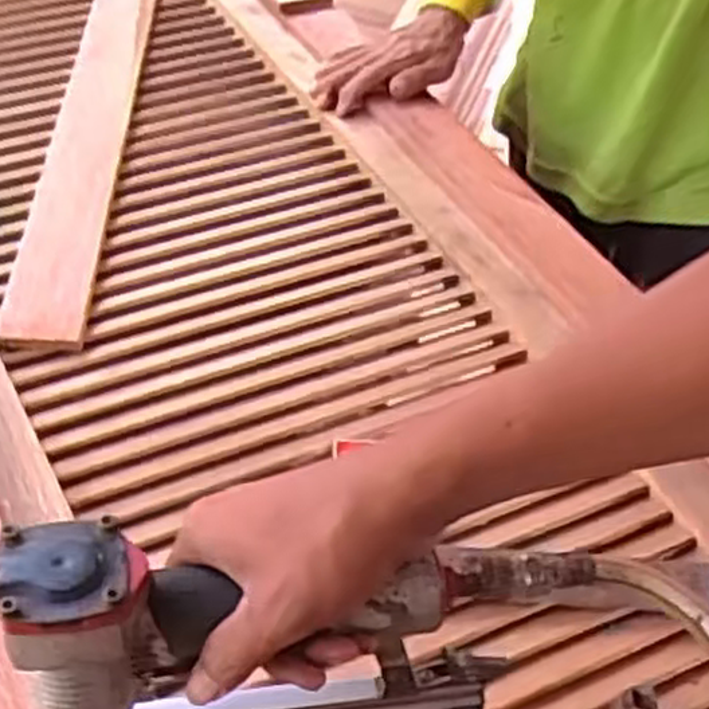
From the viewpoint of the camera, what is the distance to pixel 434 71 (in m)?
1.018

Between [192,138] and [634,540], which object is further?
[192,138]

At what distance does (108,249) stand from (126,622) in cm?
54.9

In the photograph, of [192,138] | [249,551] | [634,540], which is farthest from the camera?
[192,138]

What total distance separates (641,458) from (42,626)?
0.243 meters

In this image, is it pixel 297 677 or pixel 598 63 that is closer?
pixel 297 677

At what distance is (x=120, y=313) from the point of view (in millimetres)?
804

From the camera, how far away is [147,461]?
0.690m

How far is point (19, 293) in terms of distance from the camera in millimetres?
776

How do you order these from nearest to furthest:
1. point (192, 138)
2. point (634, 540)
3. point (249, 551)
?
point (249, 551), point (634, 540), point (192, 138)

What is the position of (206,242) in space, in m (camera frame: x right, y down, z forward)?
(-0.132, -0.094, 0.877)

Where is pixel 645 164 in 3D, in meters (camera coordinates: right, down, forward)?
(0.286, -0.180, 1.048)

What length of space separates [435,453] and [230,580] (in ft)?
0.337

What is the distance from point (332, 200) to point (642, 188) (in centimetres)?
32.8

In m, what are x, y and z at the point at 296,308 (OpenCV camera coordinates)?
(-0.050, -0.035, 0.824)

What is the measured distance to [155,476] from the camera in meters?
0.679

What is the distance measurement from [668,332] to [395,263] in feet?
1.732

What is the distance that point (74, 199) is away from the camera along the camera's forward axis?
2.944 feet

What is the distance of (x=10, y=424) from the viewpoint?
2.259ft

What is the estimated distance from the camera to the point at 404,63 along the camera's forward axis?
1.029 m

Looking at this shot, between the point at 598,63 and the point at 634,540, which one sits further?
the point at 598,63

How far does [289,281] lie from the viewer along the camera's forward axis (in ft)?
2.786

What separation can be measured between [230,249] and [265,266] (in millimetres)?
39
